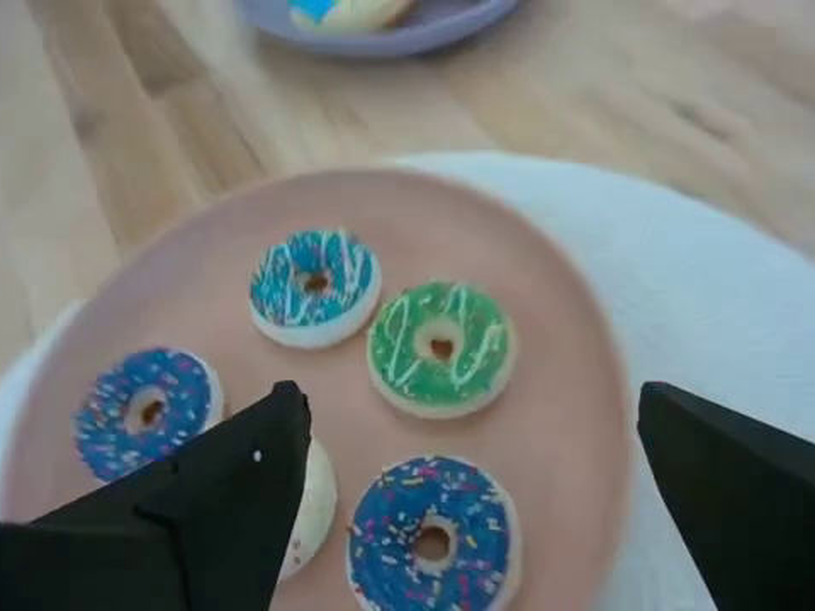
In this photo, which edge of the blue sprinkled mini donut @ (314, 282) faces toward the mini green donut @ (440, 338): left or right?
A. right
B. left
A
Name the side of the mini green donut @ (440, 338) where the blue sprinkled mini donut @ (314, 282) isn't, right or left.
A. left
B. right
B
If fog creeps into the image from the top edge, which of the blue iced donut @ (435, 501) or the mini green donut @ (440, 338) is swallowed first?
A. the blue iced donut
B. the mini green donut
B
Does the part of the pink plate @ (545, 438) fall inside the left half of the frame?
A. no
B. yes
A
